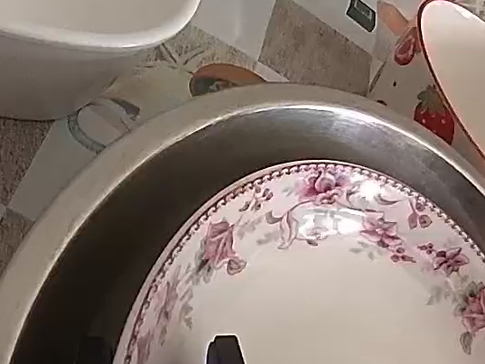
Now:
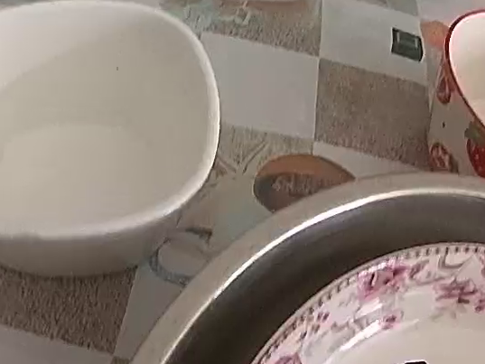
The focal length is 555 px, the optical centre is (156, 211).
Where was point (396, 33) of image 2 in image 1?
[354, 0]
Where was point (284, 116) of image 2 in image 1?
[233, 29]
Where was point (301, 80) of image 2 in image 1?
[257, 4]
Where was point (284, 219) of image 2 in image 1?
[252, 95]
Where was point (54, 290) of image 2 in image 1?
out of view
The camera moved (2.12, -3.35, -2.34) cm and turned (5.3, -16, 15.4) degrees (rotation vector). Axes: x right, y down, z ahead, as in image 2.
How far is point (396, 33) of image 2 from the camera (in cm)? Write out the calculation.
In image 1: (354, 0)
Lens distortion: too large to triangulate
Depth: about 30.5 cm
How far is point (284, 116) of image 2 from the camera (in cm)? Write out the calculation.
In image 1: (233, 29)
Lens distortion: too large to triangulate
Depth: about 26.9 cm
